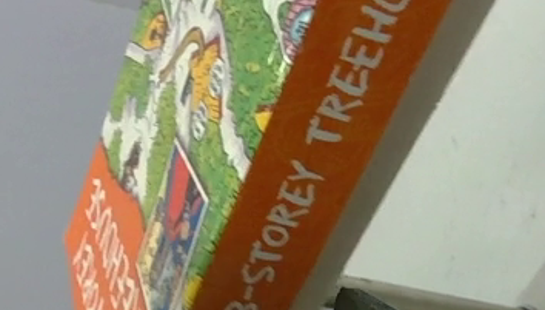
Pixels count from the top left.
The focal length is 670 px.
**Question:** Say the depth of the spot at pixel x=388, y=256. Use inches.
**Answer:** 29 inches.

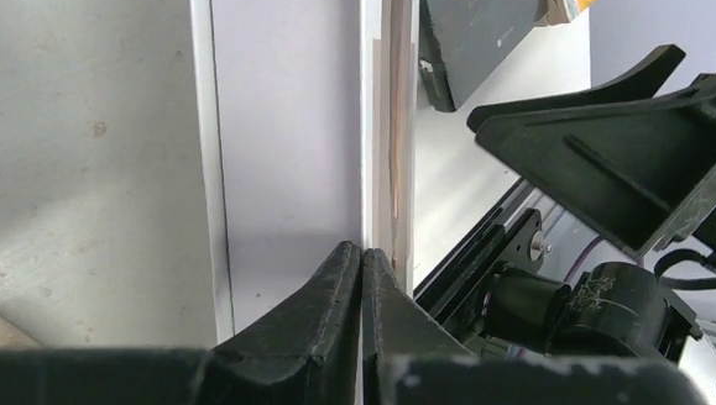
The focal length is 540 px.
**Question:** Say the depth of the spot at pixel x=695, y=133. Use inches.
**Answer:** 8 inches.

